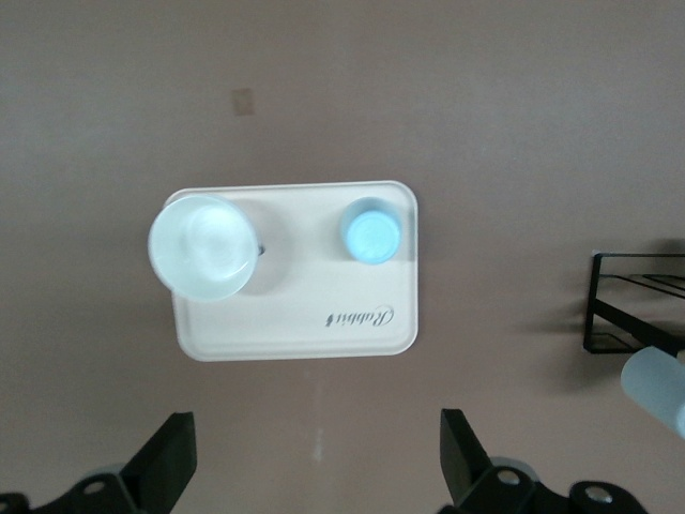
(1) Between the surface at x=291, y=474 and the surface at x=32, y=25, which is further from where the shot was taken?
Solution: The surface at x=291, y=474
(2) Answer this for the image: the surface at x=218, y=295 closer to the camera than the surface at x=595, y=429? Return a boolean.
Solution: True
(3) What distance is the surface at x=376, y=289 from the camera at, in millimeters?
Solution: ~529 millimeters
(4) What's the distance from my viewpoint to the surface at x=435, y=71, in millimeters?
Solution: ~477 millimeters
